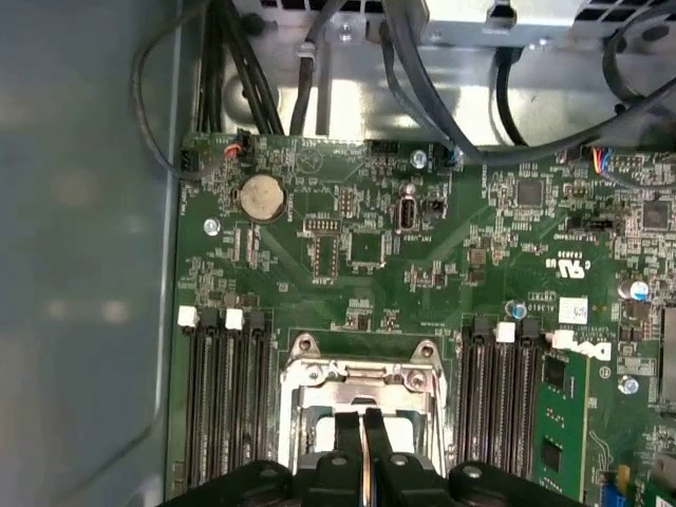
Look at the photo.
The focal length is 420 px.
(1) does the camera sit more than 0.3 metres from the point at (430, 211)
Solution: nope
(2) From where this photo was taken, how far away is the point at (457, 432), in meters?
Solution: 0.189
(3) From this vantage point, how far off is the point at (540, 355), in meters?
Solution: 0.183
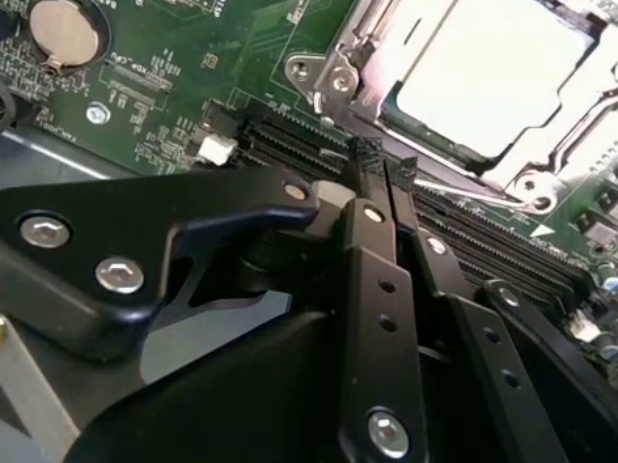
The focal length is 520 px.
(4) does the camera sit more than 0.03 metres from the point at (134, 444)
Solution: yep
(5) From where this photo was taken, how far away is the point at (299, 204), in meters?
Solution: 0.110
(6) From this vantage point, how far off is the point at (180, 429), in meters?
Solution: 0.061
